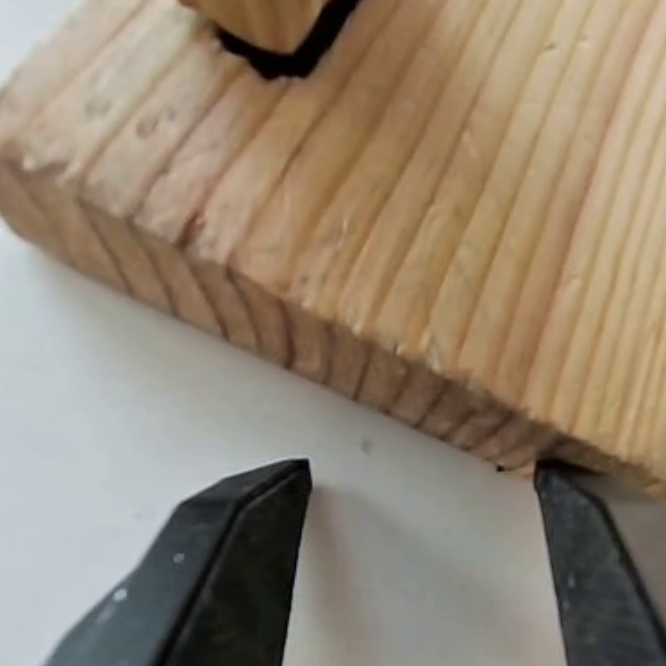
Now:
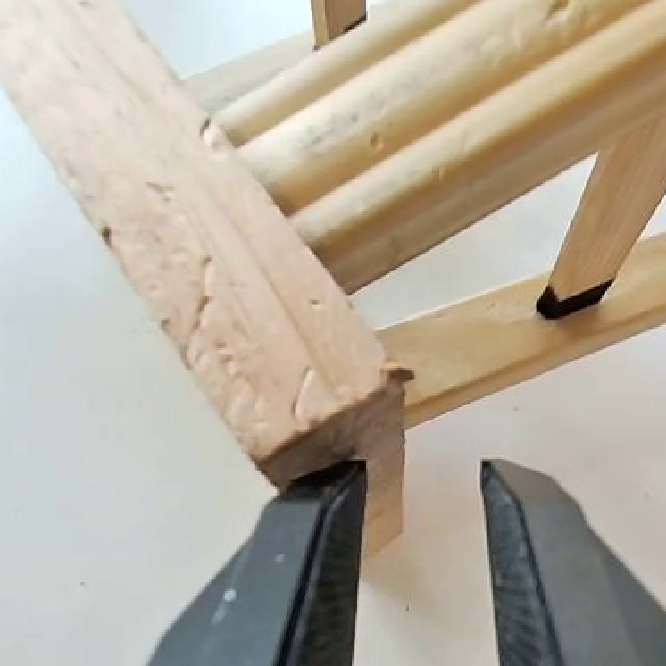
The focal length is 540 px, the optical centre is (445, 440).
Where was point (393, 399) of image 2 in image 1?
moved
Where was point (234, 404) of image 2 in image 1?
moved
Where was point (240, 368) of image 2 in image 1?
moved
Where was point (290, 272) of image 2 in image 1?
moved
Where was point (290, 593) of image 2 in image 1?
on the gripper
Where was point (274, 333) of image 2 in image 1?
moved
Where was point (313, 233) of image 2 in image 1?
moved
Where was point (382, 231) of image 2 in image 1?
moved
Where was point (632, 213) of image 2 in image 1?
moved
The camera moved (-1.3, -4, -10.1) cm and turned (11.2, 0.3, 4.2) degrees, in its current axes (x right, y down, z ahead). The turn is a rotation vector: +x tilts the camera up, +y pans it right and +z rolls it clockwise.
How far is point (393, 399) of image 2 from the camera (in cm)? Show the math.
In image 1: it moved, so can't triangulate
Depth: about 8.6 cm
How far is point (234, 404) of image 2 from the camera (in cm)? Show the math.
In image 1: it moved, so can't triangulate
Depth: about 7.9 cm
